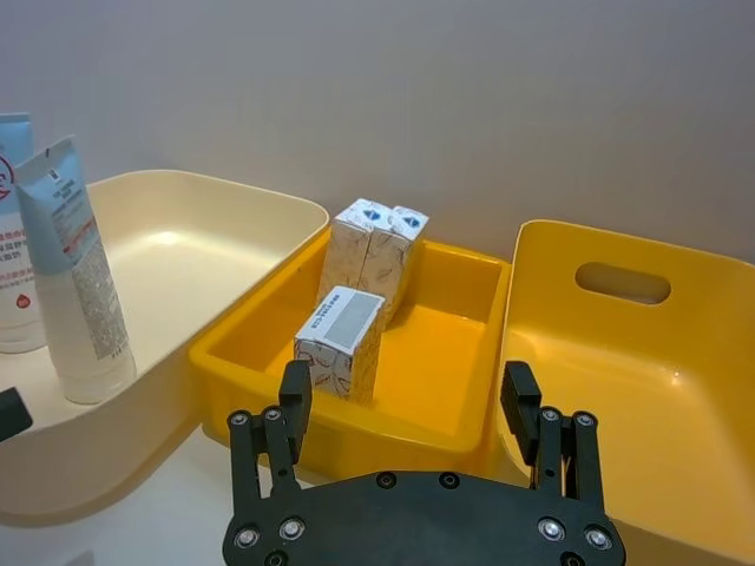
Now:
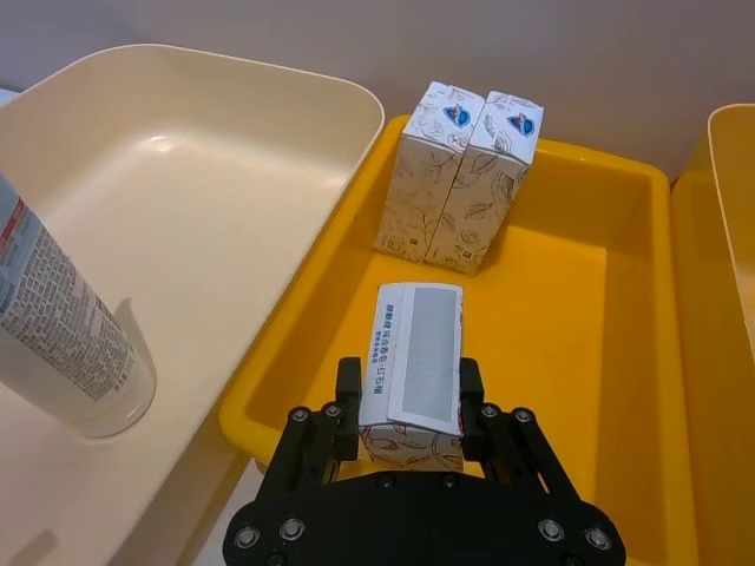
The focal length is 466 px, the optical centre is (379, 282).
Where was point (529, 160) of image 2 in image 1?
[411, 238]
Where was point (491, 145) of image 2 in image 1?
[388, 228]
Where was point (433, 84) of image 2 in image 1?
[359, 199]
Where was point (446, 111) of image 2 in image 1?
[364, 212]
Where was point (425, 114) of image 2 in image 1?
[350, 212]
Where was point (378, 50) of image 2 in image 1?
[328, 181]
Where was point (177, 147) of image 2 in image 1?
[179, 241]
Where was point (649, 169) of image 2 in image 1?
[497, 260]
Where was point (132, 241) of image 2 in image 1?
[133, 293]
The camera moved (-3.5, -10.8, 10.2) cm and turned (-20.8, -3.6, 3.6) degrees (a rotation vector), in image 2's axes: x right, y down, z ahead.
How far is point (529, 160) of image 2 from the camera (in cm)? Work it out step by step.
Match in image 1: (411, 238)
Lens distortion: small
Corrected for the turn = (411, 238) rotated by (20.8, 3.6, -3.6) degrees = (437, 49)
Disparity in y = 49 - 160 = -111 px
Pixels from centre = 49 - 282 = -233 px
Depth = (focal length * move down - pixels from centre * move ahead) / disparity = (466 * (-10.8) - (-233) * 10.2) / (-111) = (-5032.8 - (-2376.6)) / (-111) = -2656.2 / (-111) = 23.9 cm
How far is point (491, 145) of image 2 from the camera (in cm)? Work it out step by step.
Match in image 1: (388, 228)
Lens distortion: small
Corrected for the turn = (388, 228) rotated by (20.8, 3.6, -3.6) degrees = (411, 38)
Disparity in y = 38 - 145 = -107 px
Pixels from centre = 38 - 282 = -244 px
Depth = (focal length * move down - pixels from centre * move ahead) / disparity = (466 * (-10.8) - (-244) * 10.2) / (-107) = (-5032.8 - (-2488.8)) / (-107) = -2544 / (-107) = 23.8 cm
